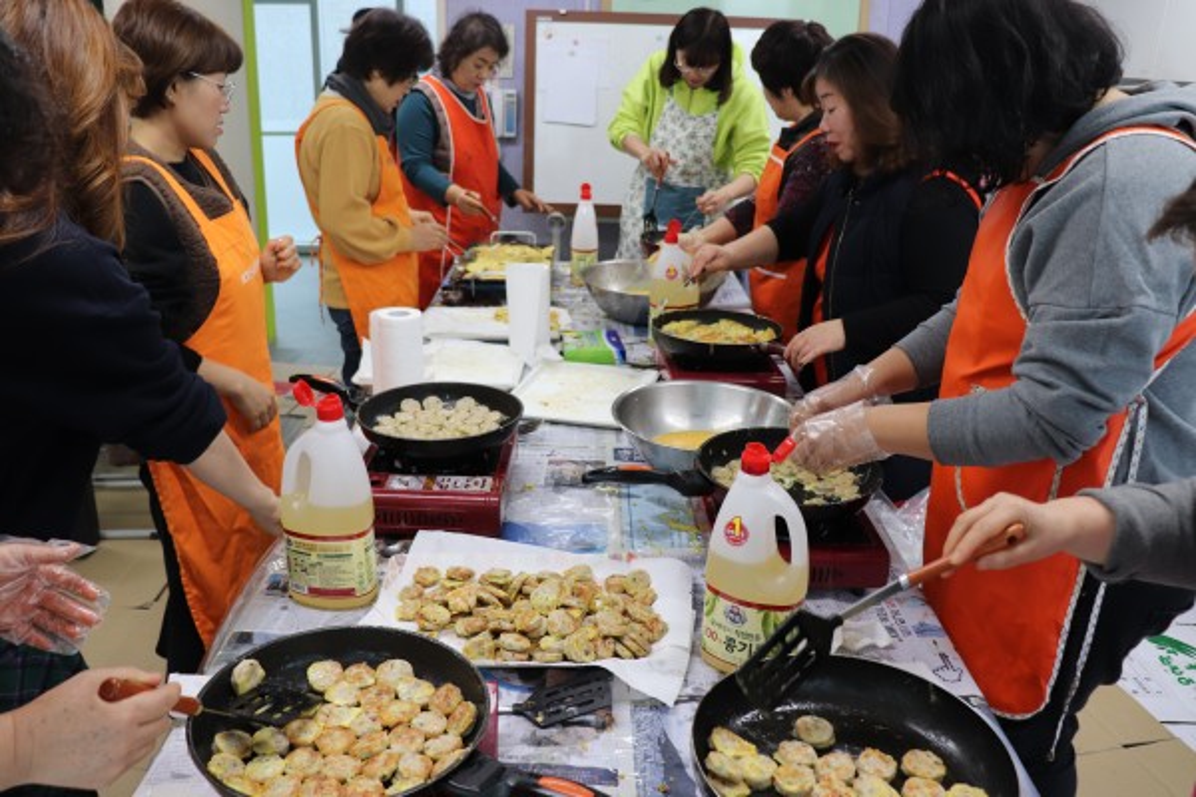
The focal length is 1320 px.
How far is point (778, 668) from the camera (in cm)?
155.0
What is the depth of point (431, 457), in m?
1.97
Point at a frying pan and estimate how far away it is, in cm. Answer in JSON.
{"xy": [734, 451], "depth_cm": 202.5}
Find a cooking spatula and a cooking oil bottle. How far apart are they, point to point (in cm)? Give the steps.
Cooking spatula: at (822, 632), depth ≈ 154.3 cm
Cooking oil bottle: at (752, 564), depth ≈ 158.1 cm
Difference across the image ≈ 10.7 cm
Depth difference = 158.1 - 154.3 = 3.8 cm
Distance = √(difference across the image² + depth difference²) = √(10.7² + 3.8²) = 11.4 cm
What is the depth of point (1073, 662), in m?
1.81
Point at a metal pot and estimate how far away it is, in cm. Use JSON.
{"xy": [690, 415], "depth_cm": 237.1}
